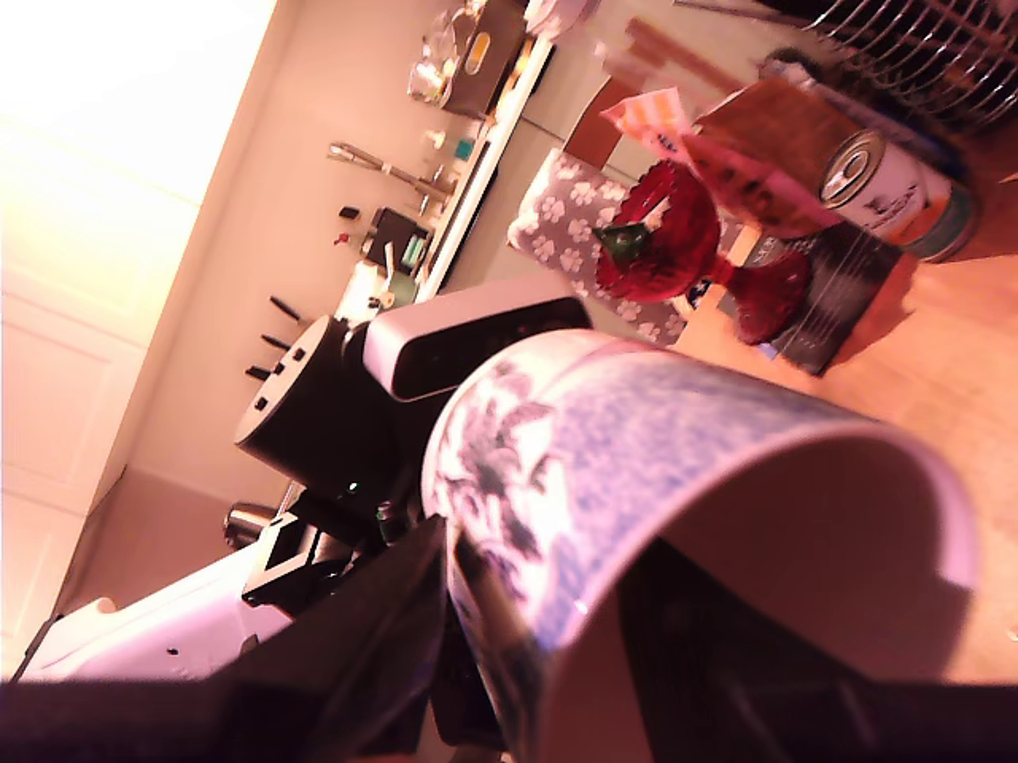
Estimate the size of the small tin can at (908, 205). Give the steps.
True size ~ 10.0 cm
Edges: (832, 157), (966, 241)
Apparent size = sqrt((966 - 832)**2 + (241 - 157)**2) = 158 px
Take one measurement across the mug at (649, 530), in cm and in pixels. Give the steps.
True size ~ 7.9 cm
Edges: (449, 588), (929, 451)
Apparent size = sqrt((929 - 449)**2 + (588 - 451)**2) = 499 px
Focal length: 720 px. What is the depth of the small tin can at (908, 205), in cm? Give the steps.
Depth = focal length * true size / apparent size = 720 * 10.0 / 158 = 45.6 cm
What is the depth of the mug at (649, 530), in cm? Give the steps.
Depth = focal length * true size / apparent size = 720 * 7.9 / 499 = 11.4 cm
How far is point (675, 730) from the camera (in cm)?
9.8
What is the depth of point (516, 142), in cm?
180.2
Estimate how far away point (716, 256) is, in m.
0.623
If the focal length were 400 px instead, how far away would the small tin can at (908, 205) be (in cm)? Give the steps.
Depth = focal length * true size / apparent size = 400 * 10.0 / 158 = 25.3 cm
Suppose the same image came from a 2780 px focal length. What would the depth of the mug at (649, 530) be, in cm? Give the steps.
Depth = focal length * true size / apparent size = 2780 * 7.9 / 499 = 44.0 cm
